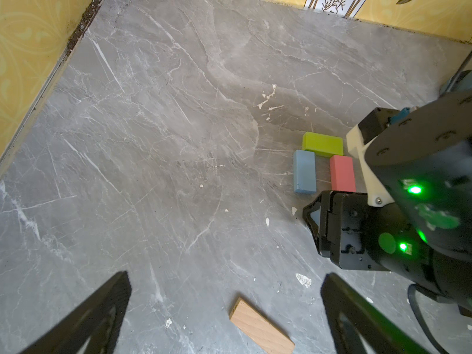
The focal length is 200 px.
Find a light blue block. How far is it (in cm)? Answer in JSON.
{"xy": [304, 157], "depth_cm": 30.2}
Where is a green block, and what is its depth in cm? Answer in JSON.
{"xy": [325, 145], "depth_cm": 31.3}
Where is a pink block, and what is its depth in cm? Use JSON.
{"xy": [343, 183], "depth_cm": 29.2}
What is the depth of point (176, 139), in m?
0.317
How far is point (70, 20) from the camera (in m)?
0.398
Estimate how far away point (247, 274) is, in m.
0.259
